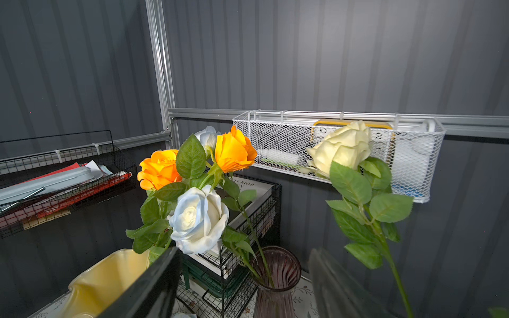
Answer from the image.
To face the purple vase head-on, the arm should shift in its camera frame down.
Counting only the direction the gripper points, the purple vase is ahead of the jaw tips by 0.111 m.
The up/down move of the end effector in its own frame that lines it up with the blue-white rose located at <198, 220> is 0.076 m down.
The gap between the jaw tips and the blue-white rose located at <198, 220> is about 0.139 m.
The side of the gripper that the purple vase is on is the right.
